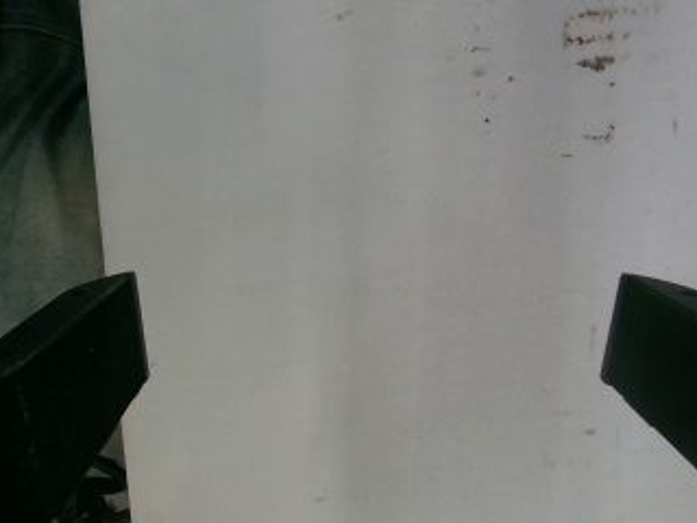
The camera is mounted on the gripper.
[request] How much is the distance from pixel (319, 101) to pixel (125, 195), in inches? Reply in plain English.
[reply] Taking depth into account, pixel (319, 101) and pixel (125, 195) are 4.1 in apart.
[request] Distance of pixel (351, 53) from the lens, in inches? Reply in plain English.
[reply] In this image, the depth of pixel (351, 53) is roughly 8.6 in.
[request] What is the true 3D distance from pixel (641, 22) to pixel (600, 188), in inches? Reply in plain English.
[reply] The 3D distance between pixel (641, 22) and pixel (600, 188) comes to 3.0 in.
